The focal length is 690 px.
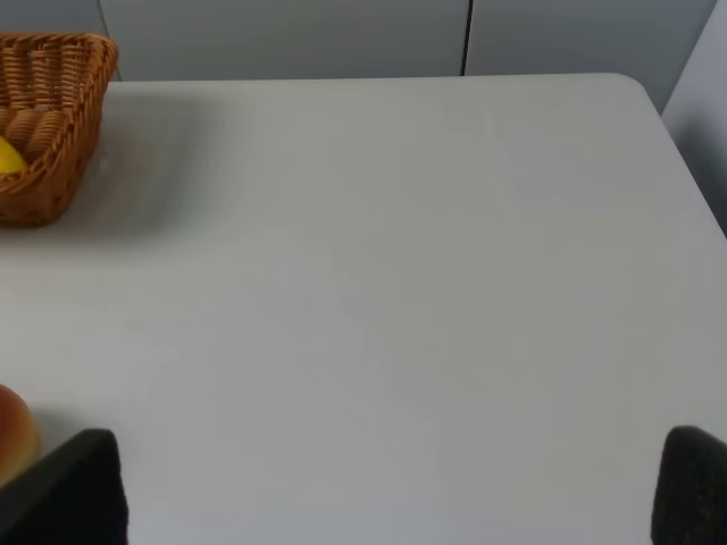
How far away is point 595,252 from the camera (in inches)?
20.44

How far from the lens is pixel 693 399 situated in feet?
1.423

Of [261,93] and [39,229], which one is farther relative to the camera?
[261,93]

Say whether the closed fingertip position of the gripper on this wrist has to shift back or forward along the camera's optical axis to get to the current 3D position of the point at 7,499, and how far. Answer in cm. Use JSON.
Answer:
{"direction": "back", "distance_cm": 2.6}

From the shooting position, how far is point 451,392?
434 mm

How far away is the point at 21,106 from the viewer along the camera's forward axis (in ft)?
1.998

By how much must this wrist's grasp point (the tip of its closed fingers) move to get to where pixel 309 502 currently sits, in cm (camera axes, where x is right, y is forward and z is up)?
(-3.4, 26.5, -9.7)

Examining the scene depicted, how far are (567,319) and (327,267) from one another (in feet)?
0.564

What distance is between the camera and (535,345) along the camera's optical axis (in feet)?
1.507

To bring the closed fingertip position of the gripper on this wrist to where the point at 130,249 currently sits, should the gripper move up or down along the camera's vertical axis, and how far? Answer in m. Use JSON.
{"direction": "up", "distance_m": 0.048}

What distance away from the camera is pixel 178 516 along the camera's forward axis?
0.379m

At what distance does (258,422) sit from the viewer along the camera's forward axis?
0.417m

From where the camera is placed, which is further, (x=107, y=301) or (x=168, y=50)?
(x=168, y=50)

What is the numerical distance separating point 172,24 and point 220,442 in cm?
50.5

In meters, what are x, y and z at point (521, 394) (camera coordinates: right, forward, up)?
(0.097, 0.434, -0.075)

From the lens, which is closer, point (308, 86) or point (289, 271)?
point (289, 271)

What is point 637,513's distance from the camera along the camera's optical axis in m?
0.383

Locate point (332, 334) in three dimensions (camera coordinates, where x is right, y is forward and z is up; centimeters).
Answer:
(-2.3, 46.2, -4.1)

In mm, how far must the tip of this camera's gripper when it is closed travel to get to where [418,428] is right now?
304

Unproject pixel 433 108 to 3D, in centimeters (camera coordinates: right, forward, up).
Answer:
(6.2, 64.3, 15.3)

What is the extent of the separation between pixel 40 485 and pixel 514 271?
435mm

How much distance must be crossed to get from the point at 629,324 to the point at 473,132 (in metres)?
0.233

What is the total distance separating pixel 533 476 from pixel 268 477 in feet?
0.494

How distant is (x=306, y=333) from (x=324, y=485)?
0.354 feet

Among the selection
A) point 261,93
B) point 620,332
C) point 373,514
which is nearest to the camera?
point 373,514

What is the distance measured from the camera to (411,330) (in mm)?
466

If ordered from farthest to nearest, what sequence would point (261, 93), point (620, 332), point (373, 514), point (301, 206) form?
1. point (261, 93)
2. point (301, 206)
3. point (620, 332)
4. point (373, 514)
